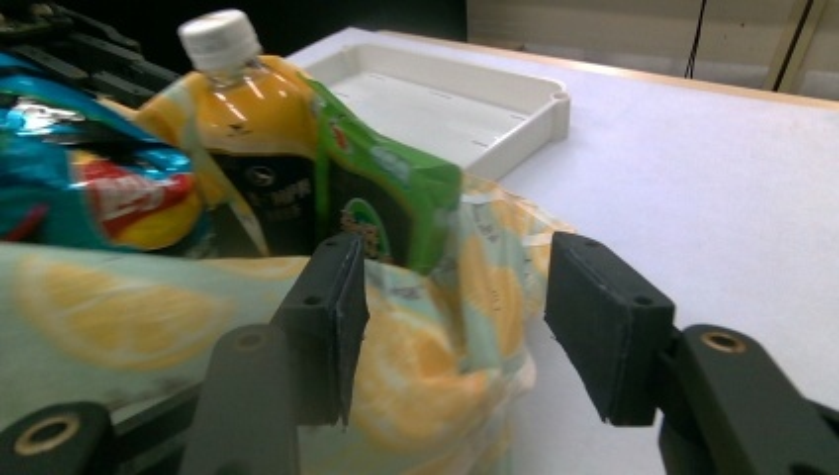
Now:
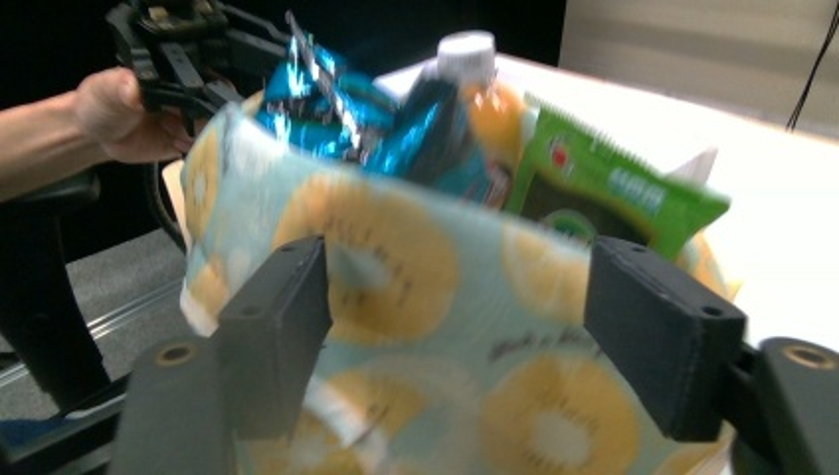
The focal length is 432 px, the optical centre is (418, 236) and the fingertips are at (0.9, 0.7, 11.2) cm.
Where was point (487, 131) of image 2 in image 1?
[245, 122]
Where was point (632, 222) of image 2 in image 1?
[399, 199]
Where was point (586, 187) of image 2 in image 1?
[363, 165]
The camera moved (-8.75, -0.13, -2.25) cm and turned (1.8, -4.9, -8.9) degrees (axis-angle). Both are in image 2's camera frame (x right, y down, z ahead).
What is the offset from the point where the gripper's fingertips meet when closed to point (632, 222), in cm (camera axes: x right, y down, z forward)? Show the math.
Match in image 1: (399, 199)
Lens distortion: small
Without the rotation = (399, 199) rotated by (-1.8, 4.9, 8.9) degrees = (441, 213)
Parallax in x = 441 - 632 = -191 px
Pixels from centre = 441 - 418 = 23 px
Depth = (focal length · move right - pixels from centre · move ahead) / parallax = (432 · (-8.75) - 23 · (-2.25)) / (-191) = (-3780 - (-51.75)) / (-191) = -3728.25 / (-191) = 19.5 cm
Right of the camera = (x - centre x) · depth / focal length = (632 - 418) · 19.5 / 432 = 9.7 cm
Down from the camera = (y - centre y) · depth / focal length = (222 - 236) · 19.5 / 432 = -0.6 cm
From the fingertips = (right, down, depth) - fingertips = (9.7, -0.6, 19.5) - (0.9, 0.7, 11.2) = (8.8, -1.3, 8.3) cm
Would the fingertips close on that exact spot? no
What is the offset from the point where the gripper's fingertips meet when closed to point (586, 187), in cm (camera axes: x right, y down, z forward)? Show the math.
Match in image 1: (363, 165)
Lens distortion: small
Without the rotation = (363, 165) rotated by (-1.8, 4.9, 8.9) degrees = (411, 175)
Parallax in x = 411 - 586 = -175 px
Pixels from centre = 411 - 418 = -7 px
Depth = (focal length · move right - pixels from centre · move ahead) / parallax = (432 · (-8.75) - (-7) · (-2.25)) / (-175) = (-3780 - 15.75) / (-175) = -3795.75 / (-175) = 21.7 cm
Right of the camera = (x - centre x) · depth / focal length = (586 - 418) · 21.7 / 432 = 8.4 cm
Down from the camera = (y - centre y) · depth / focal length = (187 - 236) · 21.7 / 432 = -2.5 cm
From the fingertips = (right, down, depth) - fingertips = (8.4, -2.5, 21.7) - (0.9, 0.7, 11.2) = (7.5, -3.2, 10.5) cm
Would the fingertips close on that exact spot? no
